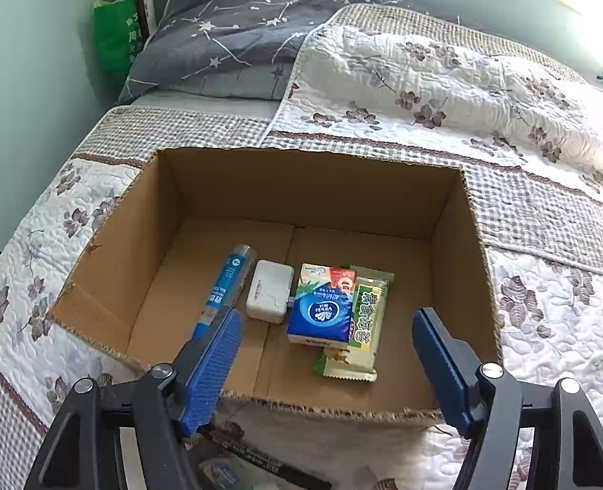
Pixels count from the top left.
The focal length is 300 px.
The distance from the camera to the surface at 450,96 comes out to 46.6 centimetres.
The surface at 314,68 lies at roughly 51.6 centimetres from the camera.
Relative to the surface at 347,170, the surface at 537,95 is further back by 15.6 centimetres.
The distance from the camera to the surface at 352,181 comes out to 28.3 centimetres.
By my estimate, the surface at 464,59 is 46.8 centimetres from the camera.
